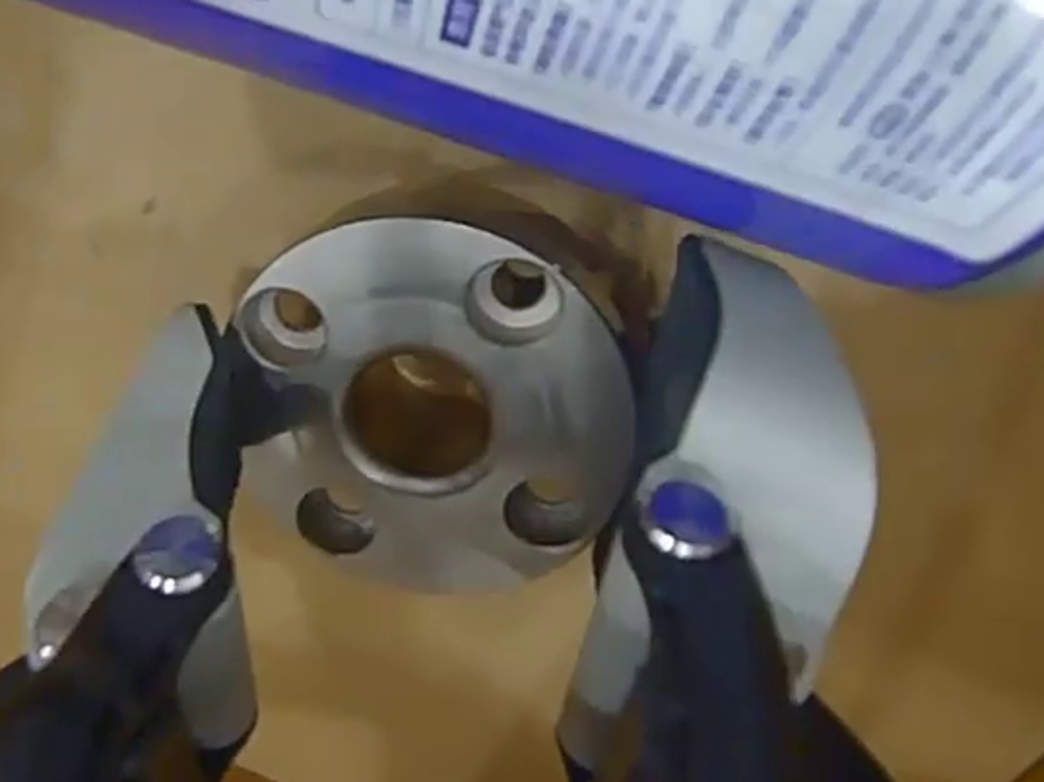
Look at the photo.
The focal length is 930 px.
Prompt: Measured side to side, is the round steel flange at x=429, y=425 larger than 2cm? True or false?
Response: True.

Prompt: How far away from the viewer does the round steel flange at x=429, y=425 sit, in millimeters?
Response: It's about 110mm away.

